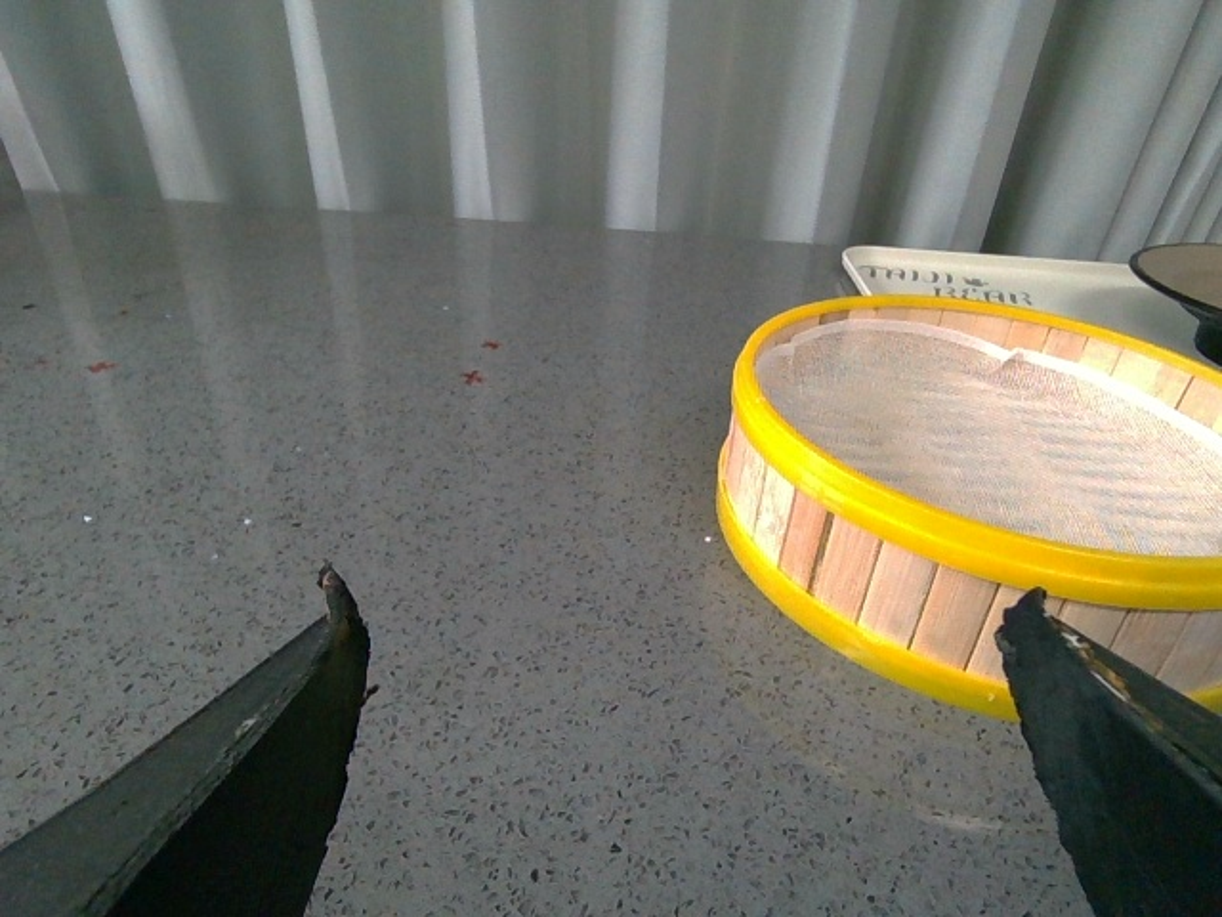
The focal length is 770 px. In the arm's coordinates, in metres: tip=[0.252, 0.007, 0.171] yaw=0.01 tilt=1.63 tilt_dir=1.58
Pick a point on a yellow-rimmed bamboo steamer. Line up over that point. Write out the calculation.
Yellow-rimmed bamboo steamer: pixel (936, 457)
Spot straight below the gripper: below the picture
Offset right in the picture ≈ 0.136 m
Offset up in the picture ≈ 0.213 m
Picture right, in the arm's axes = (cos(yaw), sin(yaw)) = (cos(0.01), sin(0.01)) = (1.000, 0.010)
Picture up, in the arm's axes = (-sin(yaw), cos(yaw)) = (-0.010, 1.000)
Move = offset right × picture right + offset up × picture up = 0.136 × (1.000, 0.010) + 0.213 × (-0.010, 1.000) = (0.134, 0.214) m
New position = tip + move = (0.252, 0.007) + (0.134, 0.214) = (0.386, 0.221) m
Length of the move = √(0.134² + 0.214²) = 0.252 m
Already lined up (within 0.02 m)? 0.252 ≥ 0.02, so no
